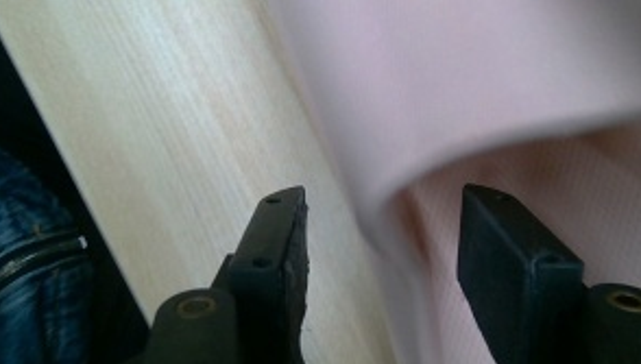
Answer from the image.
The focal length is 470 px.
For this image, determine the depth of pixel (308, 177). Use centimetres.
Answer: 15.6
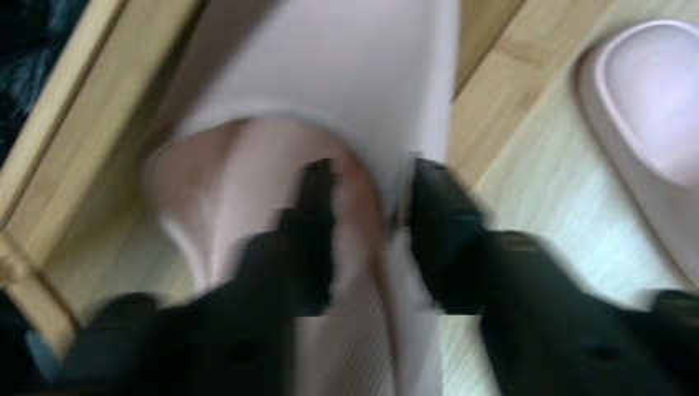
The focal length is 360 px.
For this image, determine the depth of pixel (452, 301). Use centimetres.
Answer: 8.9
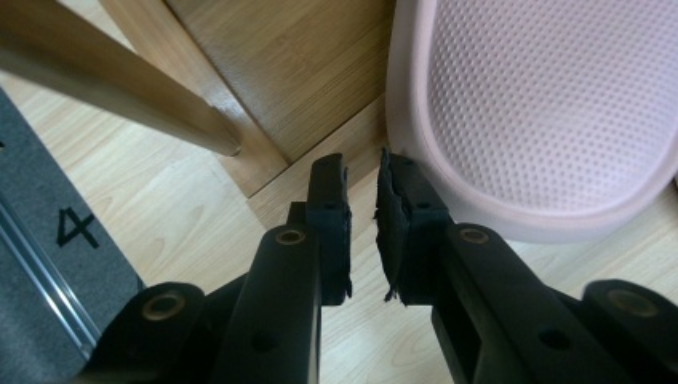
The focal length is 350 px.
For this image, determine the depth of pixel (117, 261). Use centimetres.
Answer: 119.0
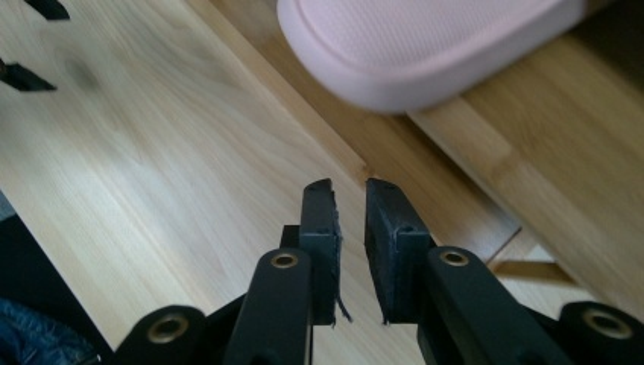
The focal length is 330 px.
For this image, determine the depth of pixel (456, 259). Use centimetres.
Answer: 7.5
